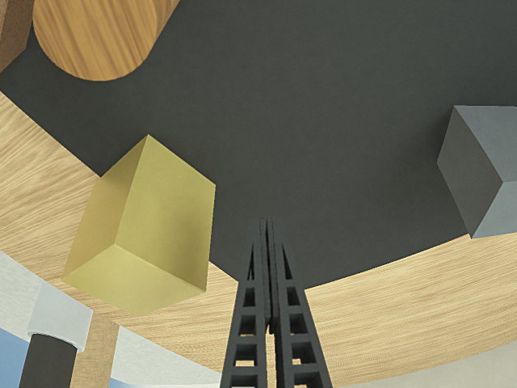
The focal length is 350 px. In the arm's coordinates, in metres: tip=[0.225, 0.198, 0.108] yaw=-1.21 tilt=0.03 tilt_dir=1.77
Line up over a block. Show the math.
Block: at (144, 233)
Going straight down, the gripper lands at: (260, 119)
Error right in the picture ≈ -0.048 m
Error up in the picture ≈ -0.018 m
Picture right, in the arm's axes = (cos(yaw), sin(yaw)) = (cos(-1.21), sin(-1.21)) = (0.353, -0.936)
Picture up, in the arm's axes = (-sin(yaw), cos(yaw)) = (0.936, 0.353)
Move = error right × picture right + error up × picture up = -0.048 × (0.353, -0.936) + (-0.018) × (0.936, 0.353) = (-0.034, 0.039) m
Target = tip + move = (0.225, 0.198) + (-0.034, 0.039) = (0.191, 0.237) m
Distance to move = √((-0.034)² + 0.039²) = 0.052 m
Lined up before moving (within 0.02 m)? 0.052 ≥ 0.02, so no
